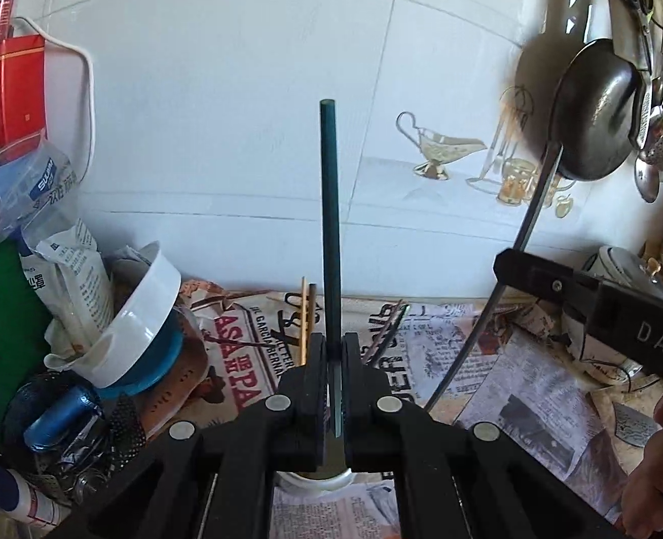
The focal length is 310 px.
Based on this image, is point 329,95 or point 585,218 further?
point 585,218

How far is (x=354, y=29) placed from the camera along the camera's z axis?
252 mm

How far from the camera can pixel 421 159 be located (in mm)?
358

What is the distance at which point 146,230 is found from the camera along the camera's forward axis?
0.367 metres

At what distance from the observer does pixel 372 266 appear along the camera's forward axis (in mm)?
454

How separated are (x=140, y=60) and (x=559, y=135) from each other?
0.512m

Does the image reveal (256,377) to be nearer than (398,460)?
No

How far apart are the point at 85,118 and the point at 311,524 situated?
0.528m

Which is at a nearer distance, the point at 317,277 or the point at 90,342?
the point at 90,342

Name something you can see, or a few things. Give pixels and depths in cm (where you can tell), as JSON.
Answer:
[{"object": "black pan", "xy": [594, 110]}, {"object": "white-and-blue container", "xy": [143, 323], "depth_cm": 25.3}, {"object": "thin curved handle", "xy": [480, 329]}, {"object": "dark green stick-like utensil", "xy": [330, 202], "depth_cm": 10.8}]

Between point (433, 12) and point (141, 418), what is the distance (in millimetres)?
563

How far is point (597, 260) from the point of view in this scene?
1.462ft

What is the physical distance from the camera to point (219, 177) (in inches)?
13.46

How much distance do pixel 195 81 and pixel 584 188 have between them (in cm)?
61.3

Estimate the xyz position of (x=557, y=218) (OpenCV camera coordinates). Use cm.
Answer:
(39.6, -8.7, 43.8)

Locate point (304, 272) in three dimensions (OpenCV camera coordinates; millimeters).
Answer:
(-38, 4, 444)

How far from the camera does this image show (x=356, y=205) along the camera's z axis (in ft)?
1.274

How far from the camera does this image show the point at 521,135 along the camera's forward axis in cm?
34.1
